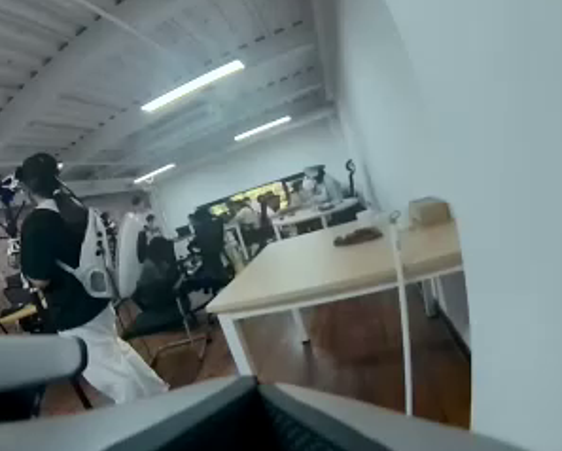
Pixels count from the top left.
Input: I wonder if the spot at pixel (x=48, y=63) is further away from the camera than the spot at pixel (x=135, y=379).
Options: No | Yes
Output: Yes
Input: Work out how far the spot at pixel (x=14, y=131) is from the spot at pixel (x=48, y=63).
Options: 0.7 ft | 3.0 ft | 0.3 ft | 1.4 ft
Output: 3.0 ft
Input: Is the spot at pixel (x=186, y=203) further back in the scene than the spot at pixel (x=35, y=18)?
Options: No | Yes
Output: Yes
